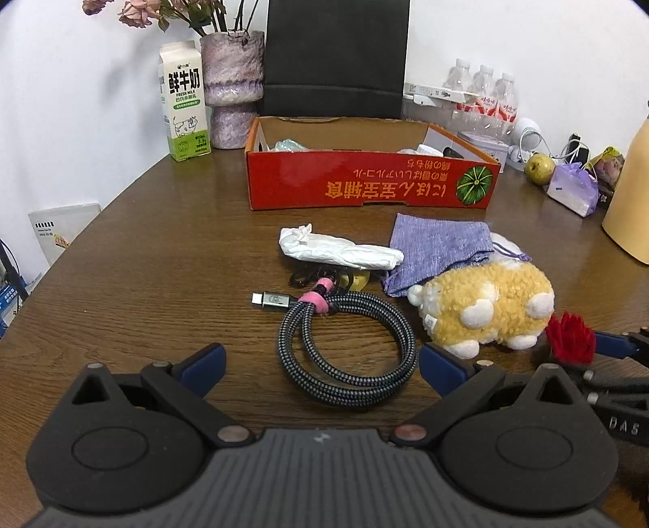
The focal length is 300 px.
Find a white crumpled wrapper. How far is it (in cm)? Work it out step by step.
Location: (336, 248)
Endpoints: (279, 238), (404, 257)
Apparent size = √((404 - 279)² + (257 - 238)²) = 126 px
Physical size ≈ 10.2 cm
Depth = focal length × physical size / apparent size = 300 × 10.2 / 126 = 24.3 cm
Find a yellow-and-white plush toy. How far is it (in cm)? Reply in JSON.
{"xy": [487, 308], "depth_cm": 16.3}
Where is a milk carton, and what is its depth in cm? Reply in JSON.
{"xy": [184, 106], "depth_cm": 44.6}
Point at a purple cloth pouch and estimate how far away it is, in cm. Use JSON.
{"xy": [438, 248], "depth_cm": 24.4}
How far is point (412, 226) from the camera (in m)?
0.317
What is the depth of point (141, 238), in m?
0.295
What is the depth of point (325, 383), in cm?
16.2
